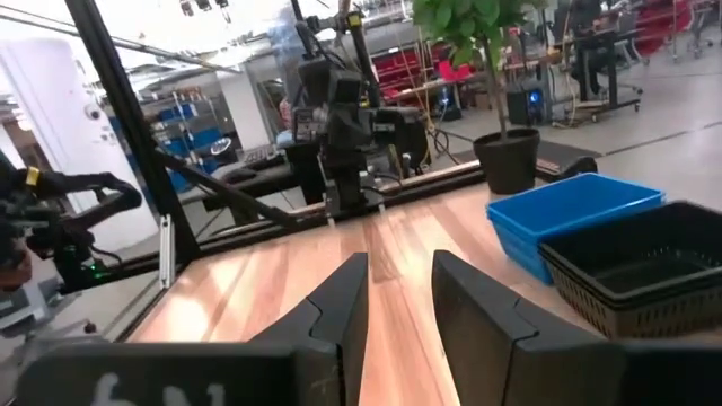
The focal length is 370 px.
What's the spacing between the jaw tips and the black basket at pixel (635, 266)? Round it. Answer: 39 centimeters
